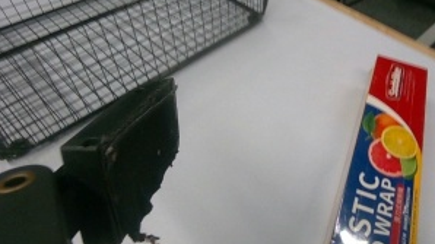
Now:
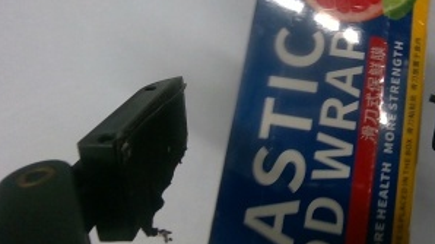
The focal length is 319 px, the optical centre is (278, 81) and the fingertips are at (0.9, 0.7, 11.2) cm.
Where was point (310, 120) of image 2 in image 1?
[373, 209]
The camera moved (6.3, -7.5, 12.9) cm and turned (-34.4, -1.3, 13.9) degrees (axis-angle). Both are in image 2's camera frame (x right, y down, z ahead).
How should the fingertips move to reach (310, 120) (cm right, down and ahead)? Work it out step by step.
Match in image 1: (373, 209)
Lens distortion: small
With the camera's turn undone = (373, 209) rotated by (34.4, 1.3, -13.9) degrees = (382, -15)
Parallax in y = -15 - 120 = -135 px
Pixels from centre = -15 - 81 = -96 px
Depth = (focal length * move down - pixels from centre * move ahead) / parallax = (319 * (-7.5) - (-96) * 12.9) / (-135) = (-2392.5 - (-1238.4)) / (-135) = -1154.1 / (-135) = 8.5 cm
Right of the camera = (x - centre x) * depth / focal length = (310 - 278) * 8.5 / 319 = 0.9 cm
Down from the camera = (y - centre y) * depth / focal length = (120 - 81) * 8.5 / 319 = 1.0 cm
From the fingertips = (right, down, depth) - fingertips = (0.9, 1.0, 8.5) - (0.9, 0.7, 11.2) = (0.0, 0.3, -2.7) cm
Between the fingers? maybe
